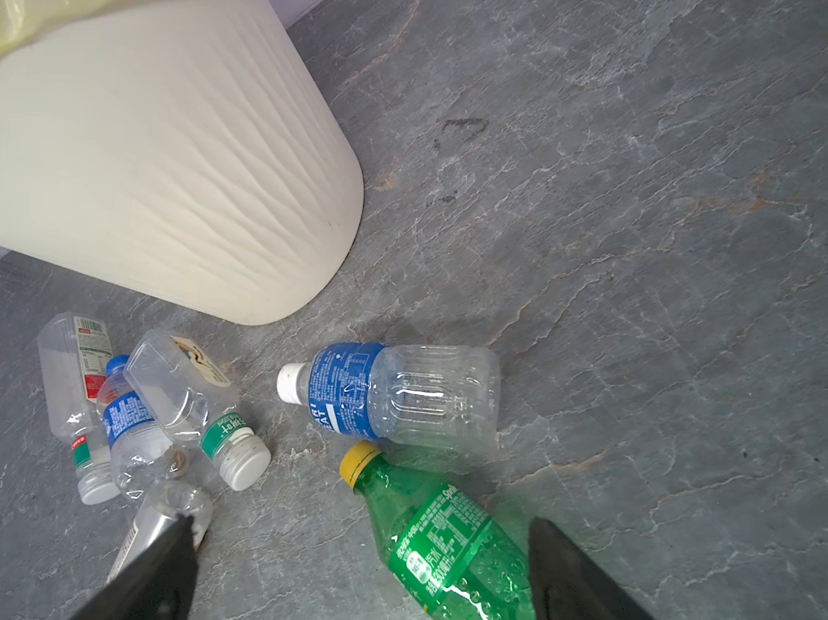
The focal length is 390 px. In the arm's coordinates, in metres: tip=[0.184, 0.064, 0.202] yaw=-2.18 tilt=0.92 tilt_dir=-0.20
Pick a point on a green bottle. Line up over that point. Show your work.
Green bottle: at (448, 552)
Where the gripper would land: (493, 498)
Error right in the image ≈ -0.016 m
Error up in the image ≈ -0.022 m
Image right, in the arm's axes = (cos(yaw), sin(yaw)) = (cos(-2.18), sin(-2.18)) = (-0.572, -0.820)
Image up, in the arm's axes = (-sin(yaw), cos(yaw)) = (0.820, -0.572)
Move = error right × image right + error up × image up = -0.016 × (-0.572, -0.820) + (-0.022) × (0.820, -0.572) = (-0.009, 0.026) m
Target = tip + move = (0.184, 0.064) + (-0.009, 0.026) = (0.175, 0.090) m
Length of the move = √((-0.009)² + 0.026²) = 0.028 m
Lined up to begin with (within 0.02 m)? 0.028 ≥ 0.02, so no
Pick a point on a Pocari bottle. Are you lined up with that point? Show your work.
Pocari bottle: at (414, 395)
Where the gripper would land: (493, 498)
Error right in the image ≈ -0.029 m
Error up in the image ≈ 0.056 m
Image right, in the arm's axes = (cos(yaw), sin(yaw)) = (cos(-2.18), sin(-2.18)) = (-0.572, -0.820)
Image up, in the arm's axes = (-sin(yaw), cos(yaw)) = (0.820, -0.572)
Move = error right × image right + error up × image up = -0.029 × (-0.572, -0.820) + 0.056 × (0.820, -0.572) = (0.063, -0.008) m
Target = tip + move = (0.184, 0.064) + (0.063, -0.008) = (0.247, 0.056) m
Length of the move = √(0.063² + (-0.008)²) = 0.064 m
Lined up (within 0.02 m)? 0.064 ≥ 0.02, so no
